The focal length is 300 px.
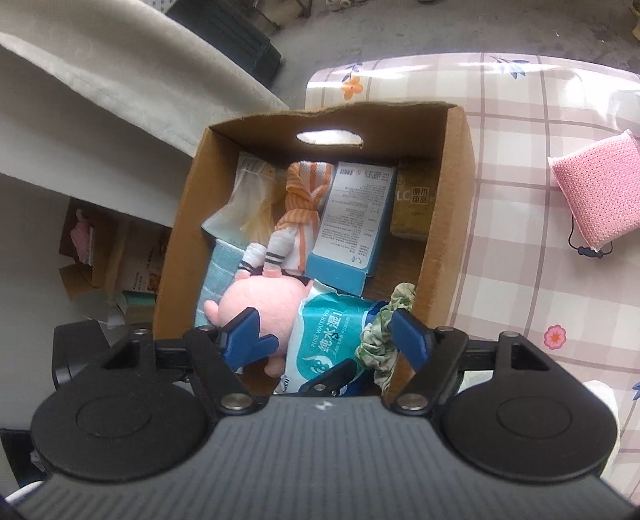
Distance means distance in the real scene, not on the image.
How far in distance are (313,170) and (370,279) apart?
13.6cm

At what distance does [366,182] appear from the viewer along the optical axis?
0.313 meters

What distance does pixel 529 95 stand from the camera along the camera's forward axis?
0.244m

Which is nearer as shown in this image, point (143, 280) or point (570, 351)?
point (570, 351)

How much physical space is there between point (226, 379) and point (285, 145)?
309 millimetres

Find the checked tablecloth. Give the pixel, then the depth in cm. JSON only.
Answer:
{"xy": [520, 120], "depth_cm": 25.1}

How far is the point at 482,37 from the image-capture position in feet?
2.214

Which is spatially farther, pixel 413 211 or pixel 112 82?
pixel 112 82

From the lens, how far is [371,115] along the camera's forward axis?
0.236 m

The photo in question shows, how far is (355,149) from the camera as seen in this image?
0.302 m

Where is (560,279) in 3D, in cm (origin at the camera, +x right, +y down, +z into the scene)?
(22.2, 2.8, 21.5)

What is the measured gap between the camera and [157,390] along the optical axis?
5.9cm

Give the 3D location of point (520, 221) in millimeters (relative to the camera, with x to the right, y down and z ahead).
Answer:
(194, -28, 248)

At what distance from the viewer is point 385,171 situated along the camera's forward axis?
11.91 inches

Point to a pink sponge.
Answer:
(596, 192)

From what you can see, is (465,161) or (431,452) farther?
(465,161)

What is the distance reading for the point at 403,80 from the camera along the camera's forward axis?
33.6cm

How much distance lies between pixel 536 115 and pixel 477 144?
8.2 centimetres

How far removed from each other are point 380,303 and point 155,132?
0.626 m
